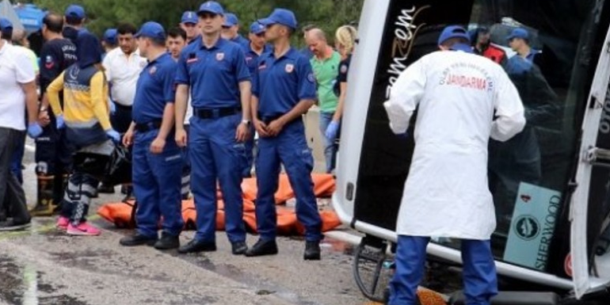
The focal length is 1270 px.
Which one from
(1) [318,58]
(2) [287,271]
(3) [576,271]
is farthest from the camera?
(1) [318,58]

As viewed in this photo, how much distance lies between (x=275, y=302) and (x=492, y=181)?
152 centimetres

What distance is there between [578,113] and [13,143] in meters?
5.16

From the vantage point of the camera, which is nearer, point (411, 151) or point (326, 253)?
point (411, 151)

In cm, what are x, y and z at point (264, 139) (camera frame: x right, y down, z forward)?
(-29, -9, 939)

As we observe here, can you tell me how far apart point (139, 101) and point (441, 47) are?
3.54 meters

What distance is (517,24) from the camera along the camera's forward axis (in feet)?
24.1

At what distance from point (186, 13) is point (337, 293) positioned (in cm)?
380

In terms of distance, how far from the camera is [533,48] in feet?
24.0

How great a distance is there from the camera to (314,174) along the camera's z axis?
42.4ft

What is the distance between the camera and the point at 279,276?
343 inches

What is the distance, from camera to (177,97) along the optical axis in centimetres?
969

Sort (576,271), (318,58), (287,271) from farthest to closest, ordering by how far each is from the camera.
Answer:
1. (318,58)
2. (287,271)
3. (576,271)

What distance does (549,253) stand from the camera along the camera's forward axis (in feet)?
24.2

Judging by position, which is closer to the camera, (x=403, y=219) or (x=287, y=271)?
(x=403, y=219)

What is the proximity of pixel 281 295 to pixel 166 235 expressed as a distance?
83.2 inches

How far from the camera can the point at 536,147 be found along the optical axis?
290 inches

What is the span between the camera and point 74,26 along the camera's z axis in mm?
12139

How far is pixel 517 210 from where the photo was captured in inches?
292

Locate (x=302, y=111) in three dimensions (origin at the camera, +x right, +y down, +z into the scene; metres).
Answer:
(-0.02, -0.30, 9.23)

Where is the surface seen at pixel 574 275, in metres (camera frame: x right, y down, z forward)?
(1.50, 0.69, 7.05)

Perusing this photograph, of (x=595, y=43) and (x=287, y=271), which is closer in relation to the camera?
(x=595, y=43)

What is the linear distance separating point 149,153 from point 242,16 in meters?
20.5
